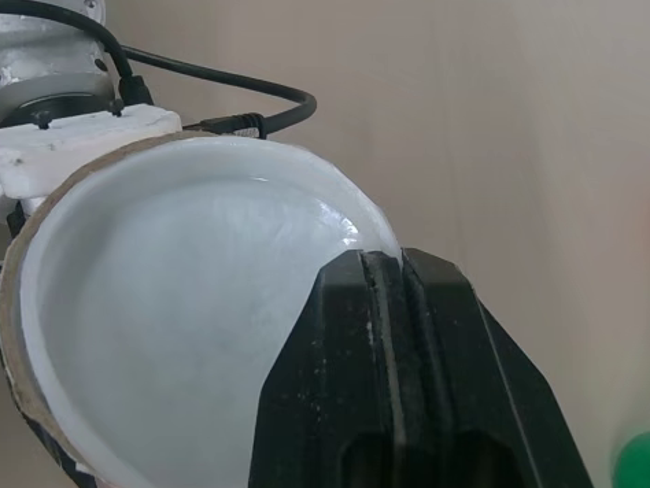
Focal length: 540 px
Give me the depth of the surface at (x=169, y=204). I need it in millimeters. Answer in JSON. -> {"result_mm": 103}
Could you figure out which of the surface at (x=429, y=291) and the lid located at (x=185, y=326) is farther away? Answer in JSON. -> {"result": "lid located at (x=185, y=326)"}
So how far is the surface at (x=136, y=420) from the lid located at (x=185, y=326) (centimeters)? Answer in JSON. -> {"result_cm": 1.8}
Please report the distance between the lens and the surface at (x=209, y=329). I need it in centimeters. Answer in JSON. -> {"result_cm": 10.3}
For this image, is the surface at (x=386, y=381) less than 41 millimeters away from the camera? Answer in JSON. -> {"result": false}
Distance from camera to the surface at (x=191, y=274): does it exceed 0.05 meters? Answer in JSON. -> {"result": true}
